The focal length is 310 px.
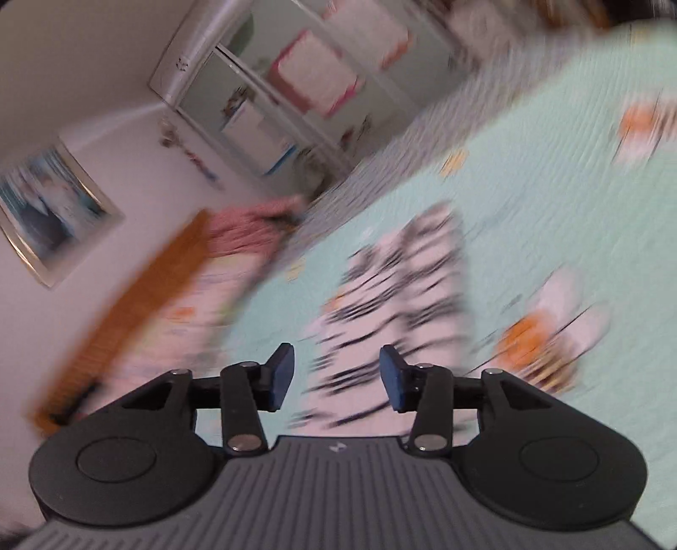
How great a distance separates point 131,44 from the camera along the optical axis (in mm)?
1470

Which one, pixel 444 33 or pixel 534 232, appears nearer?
pixel 534 232

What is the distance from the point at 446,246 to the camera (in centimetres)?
37.9

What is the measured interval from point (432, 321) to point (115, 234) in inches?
78.56

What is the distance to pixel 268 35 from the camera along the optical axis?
179.5cm

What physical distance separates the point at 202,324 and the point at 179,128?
2136 millimetres

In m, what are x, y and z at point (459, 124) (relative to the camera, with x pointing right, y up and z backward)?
(0.338, 0.432, -0.776)

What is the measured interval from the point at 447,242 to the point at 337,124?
2.11 m

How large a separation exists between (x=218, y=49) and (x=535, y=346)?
277.8 cm

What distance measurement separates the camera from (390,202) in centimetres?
75.6

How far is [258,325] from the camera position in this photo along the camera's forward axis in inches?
33.86

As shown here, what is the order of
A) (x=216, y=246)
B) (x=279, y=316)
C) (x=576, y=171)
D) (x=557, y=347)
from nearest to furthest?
(x=557, y=347) < (x=576, y=171) < (x=279, y=316) < (x=216, y=246)

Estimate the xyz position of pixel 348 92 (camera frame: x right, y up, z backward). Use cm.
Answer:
(5.2, 132.7, -199.5)

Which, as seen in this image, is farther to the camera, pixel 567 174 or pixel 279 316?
pixel 279 316

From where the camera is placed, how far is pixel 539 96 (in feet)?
1.62

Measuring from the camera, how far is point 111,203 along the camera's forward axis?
162.2 cm

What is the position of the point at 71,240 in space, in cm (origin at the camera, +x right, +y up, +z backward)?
(-158.3, 21.2, -133.8)

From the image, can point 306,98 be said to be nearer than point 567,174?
No

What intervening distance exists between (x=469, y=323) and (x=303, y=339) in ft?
1.14

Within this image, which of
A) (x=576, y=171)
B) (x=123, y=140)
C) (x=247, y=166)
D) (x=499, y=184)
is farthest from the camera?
(x=247, y=166)

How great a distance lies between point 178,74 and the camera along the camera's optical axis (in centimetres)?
207.0

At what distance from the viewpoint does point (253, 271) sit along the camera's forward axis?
4.350 ft

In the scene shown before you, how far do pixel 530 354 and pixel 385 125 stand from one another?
222.5cm
